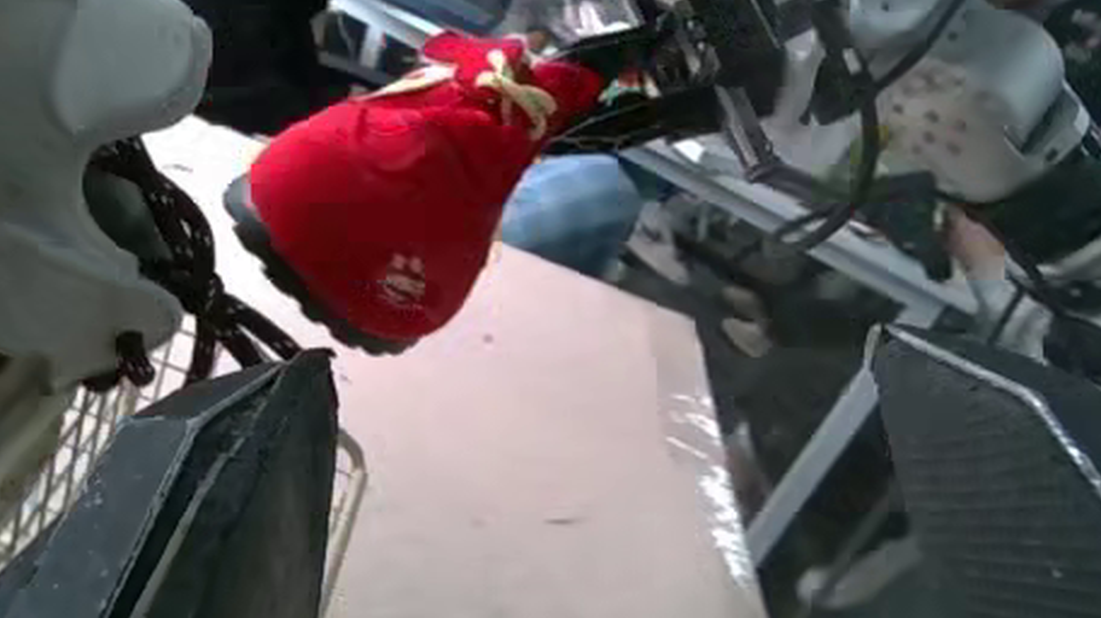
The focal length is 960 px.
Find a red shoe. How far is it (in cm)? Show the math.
Position in the image: (370, 208)
Edges: (323, 111), (497, 225)
Span in the image = √((497 − 323)² + (225 − 111)²) = 208 px
Actual span ≈ 6.0 cm
Distance = focal length × actual span ÷ span in the image = 960 × 6.0 ÷ 208 = 27.7 cm
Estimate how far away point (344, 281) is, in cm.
26.5
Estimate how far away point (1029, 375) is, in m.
0.078
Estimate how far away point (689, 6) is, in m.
0.328
